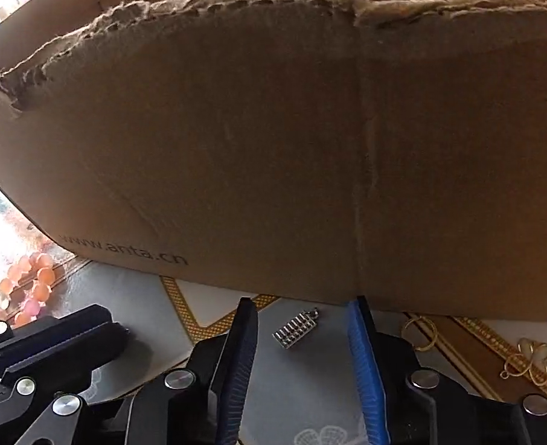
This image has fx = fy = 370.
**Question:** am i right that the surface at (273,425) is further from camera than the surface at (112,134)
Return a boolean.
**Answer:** True

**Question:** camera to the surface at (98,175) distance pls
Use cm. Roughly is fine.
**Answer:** About 10 cm.

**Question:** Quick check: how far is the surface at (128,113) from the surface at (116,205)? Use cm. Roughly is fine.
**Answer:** About 5 cm.

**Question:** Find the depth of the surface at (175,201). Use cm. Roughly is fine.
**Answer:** About 10 cm.

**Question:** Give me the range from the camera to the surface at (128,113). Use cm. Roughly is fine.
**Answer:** About 7 cm.

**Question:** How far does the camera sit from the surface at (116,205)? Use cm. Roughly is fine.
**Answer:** About 11 cm.

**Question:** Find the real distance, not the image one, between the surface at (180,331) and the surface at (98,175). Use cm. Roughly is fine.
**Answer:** About 7 cm.

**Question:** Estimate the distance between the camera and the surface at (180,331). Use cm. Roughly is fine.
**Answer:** About 14 cm.

